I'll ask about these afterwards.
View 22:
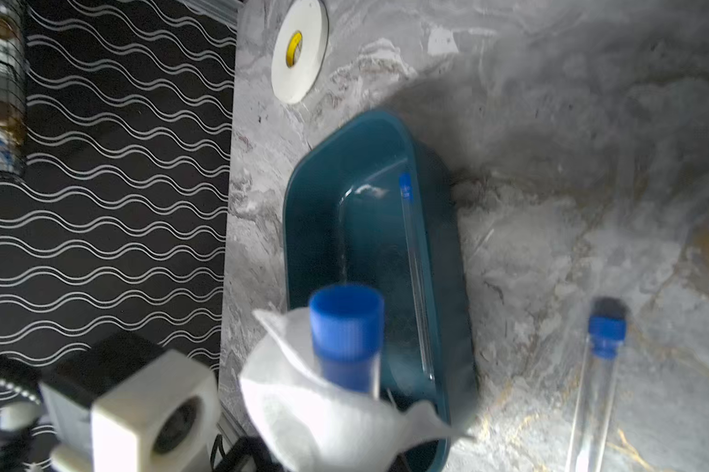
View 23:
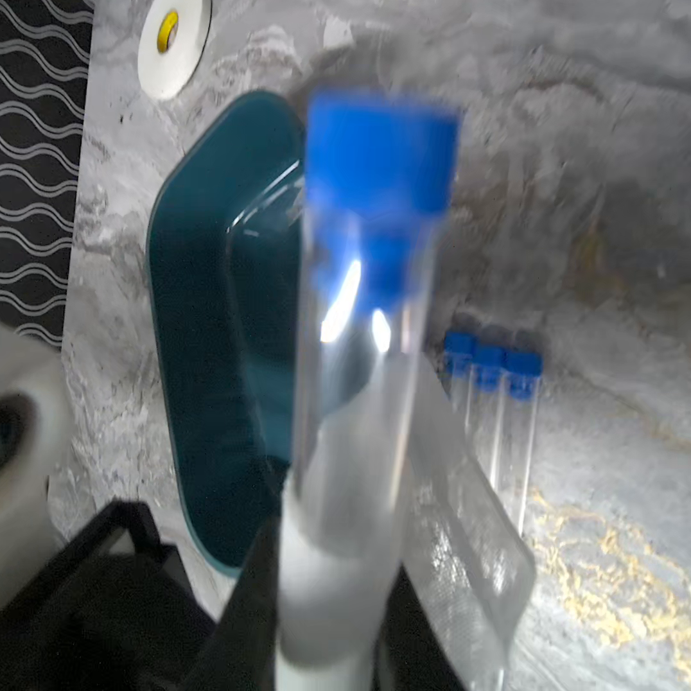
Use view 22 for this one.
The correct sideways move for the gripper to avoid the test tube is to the left.
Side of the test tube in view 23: right.
